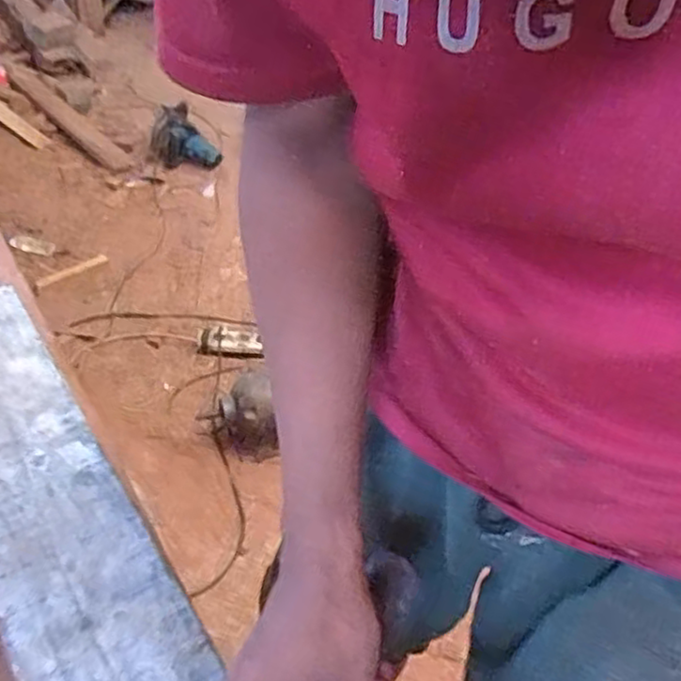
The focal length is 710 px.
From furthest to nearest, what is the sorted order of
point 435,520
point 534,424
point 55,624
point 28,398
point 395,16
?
1. point 28,398
2. point 435,520
3. point 55,624
4. point 534,424
5. point 395,16

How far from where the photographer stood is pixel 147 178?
2660 millimetres

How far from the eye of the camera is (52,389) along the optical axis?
60.2 cm

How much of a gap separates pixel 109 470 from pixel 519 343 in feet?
1.191

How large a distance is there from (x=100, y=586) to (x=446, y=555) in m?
0.254

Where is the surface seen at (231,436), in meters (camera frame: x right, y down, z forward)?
(-0.259, 0.228, 1.638)

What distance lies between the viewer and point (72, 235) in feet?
7.583

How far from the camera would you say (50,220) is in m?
2.328

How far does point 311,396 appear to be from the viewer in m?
0.376

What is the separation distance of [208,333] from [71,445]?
134.4 cm

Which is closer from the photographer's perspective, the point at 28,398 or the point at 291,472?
the point at 291,472

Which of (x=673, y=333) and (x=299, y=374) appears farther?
(x=299, y=374)

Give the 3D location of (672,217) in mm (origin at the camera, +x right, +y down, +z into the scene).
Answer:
(98, -36, 218)

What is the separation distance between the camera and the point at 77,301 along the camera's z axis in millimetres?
2014

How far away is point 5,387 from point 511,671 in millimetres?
488

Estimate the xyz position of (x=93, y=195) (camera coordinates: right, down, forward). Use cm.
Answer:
(-90.6, -52.3, 254.0)

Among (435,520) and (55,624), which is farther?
(435,520)

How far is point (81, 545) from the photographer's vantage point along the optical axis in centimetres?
49.6

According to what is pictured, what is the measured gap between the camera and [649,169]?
8.21 inches

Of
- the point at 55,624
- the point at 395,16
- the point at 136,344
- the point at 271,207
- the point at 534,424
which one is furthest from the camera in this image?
the point at 136,344

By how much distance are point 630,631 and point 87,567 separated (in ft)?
1.208

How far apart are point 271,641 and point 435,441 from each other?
158 millimetres

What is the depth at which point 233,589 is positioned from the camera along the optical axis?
4.503 ft
